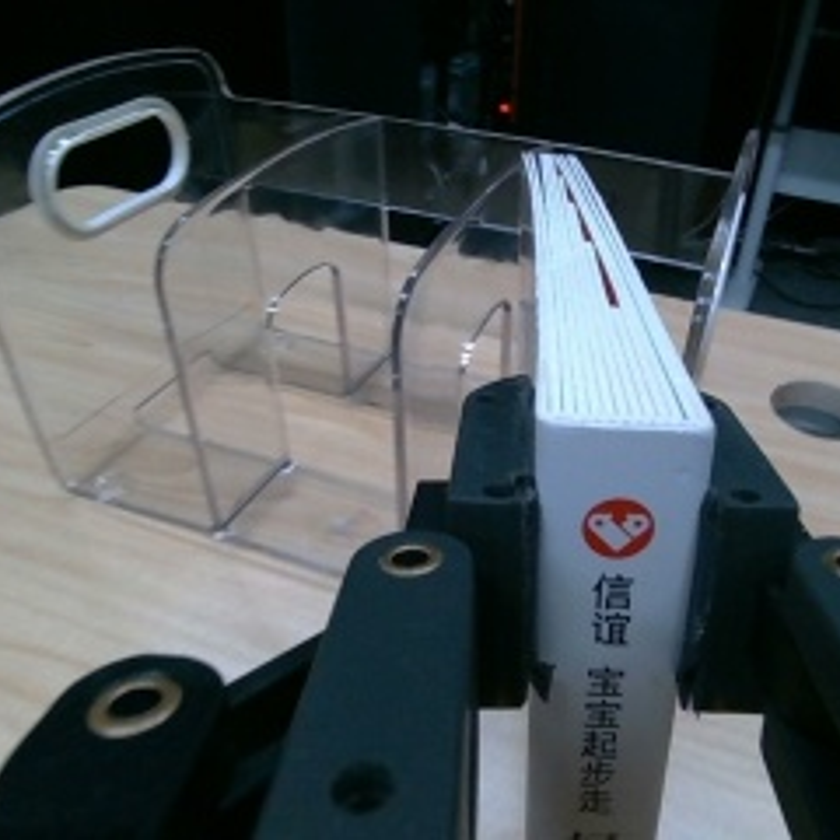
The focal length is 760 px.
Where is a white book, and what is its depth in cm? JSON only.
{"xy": [624, 425], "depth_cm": 7.4}
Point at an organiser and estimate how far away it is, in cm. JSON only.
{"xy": [246, 257], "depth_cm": 26.5}
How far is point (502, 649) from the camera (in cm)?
7.9
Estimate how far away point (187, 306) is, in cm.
23.9
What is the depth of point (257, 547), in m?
0.294
